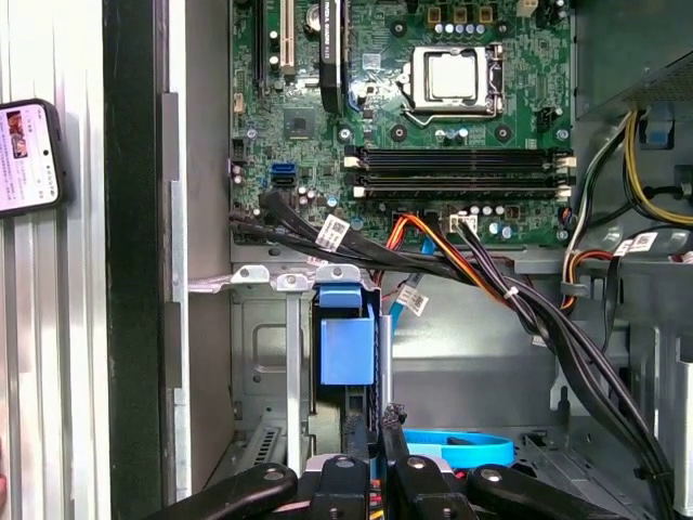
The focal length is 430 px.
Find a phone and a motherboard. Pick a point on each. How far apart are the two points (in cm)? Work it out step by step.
Phone: at (33, 173), depth: about 30.8 cm
Motherboard: at (379, 111), depth: about 30.5 cm
Gap in the image plane: about 25.5 cm
Depth gap = 30.8 - 30.5 = 0.3 cm
Straight-line distance = sqrt(gap in the image plane^2 + depth gap^2) = sqrt(25.5^2 + 0.3^2) = 25.5 cm
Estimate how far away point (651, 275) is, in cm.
22.6
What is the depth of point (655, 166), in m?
0.319
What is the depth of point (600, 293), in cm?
27.1
